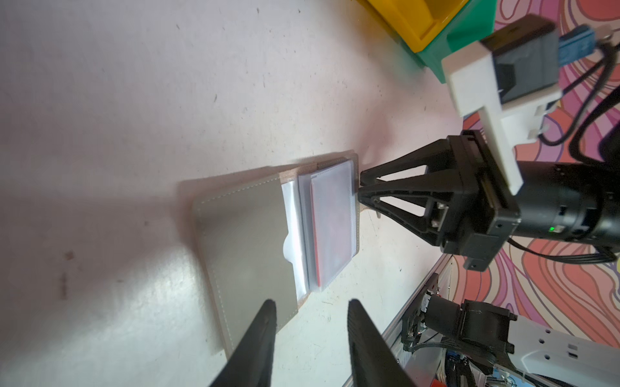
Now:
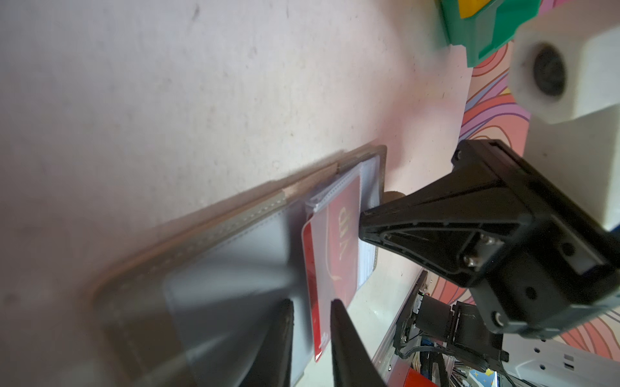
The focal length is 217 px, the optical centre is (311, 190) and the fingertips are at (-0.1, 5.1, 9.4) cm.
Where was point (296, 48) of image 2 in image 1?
[271, 102]
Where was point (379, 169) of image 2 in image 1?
[353, 169]
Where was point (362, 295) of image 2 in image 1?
[351, 276]
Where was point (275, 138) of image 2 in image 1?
[261, 154]
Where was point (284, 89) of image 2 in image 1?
[265, 126]
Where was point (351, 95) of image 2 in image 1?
[317, 123]
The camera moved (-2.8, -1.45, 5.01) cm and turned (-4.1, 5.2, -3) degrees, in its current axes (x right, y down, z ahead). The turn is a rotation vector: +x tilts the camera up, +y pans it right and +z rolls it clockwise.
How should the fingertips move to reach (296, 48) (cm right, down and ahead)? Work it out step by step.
Same point in image 1: (271, 102)
Lens distortion: small
Without the rotation = (271, 102) rotated by (4.1, -5.2, 3) degrees = (254, 79)
Shift in x = 254 - 296 = -42 px
Pixels from centre = 254 - 311 = -57 px
Depth = (focal length * move right - pixels from centre * move ahead) / shift = (217 * (-2.8) - (-57) * 5.01) / (-42) = (-607.6 - (-285.57)) / (-42) = -322.03 / (-42) = 7.7 cm
Right of the camera ~ -0.5 cm
Down from the camera ~ -4.7 cm
Offset = (right, down, depth) - fingertips = (-0.5, -4.7, 7.7) - (-0.1, 5.1, 9.4) = (-0.4, -9.8, -1.7) cm
Between the fingers? no
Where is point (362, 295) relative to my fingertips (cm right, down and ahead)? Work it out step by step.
Same point in image 1: (351, 276)
Lens distortion: small
Without the rotation = (351, 276) rotated by (4.1, -5.2, 3) degrees = (326, 259)
Shift in x = 326 - 362 = -36 px
Pixels from centre = 326 - 311 = 15 px
Depth = (focal length * move right - pixels from centre * move ahead) / shift = (217 * (-2.8) - 15 * 5.01) / (-36) = (-607.6 - 75.15) / (-36) = -682.75 / (-36) = 19.0 cm
Right of the camera ~ 4.5 cm
Down from the camera ~ 8.6 cm
Offset = (right, down, depth) - fingertips = (4.5, 8.6, 19.0) - (-0.1, 5.1, 9.4) = (4.6, 3.5, 9.6) cm
Between the fingers? no
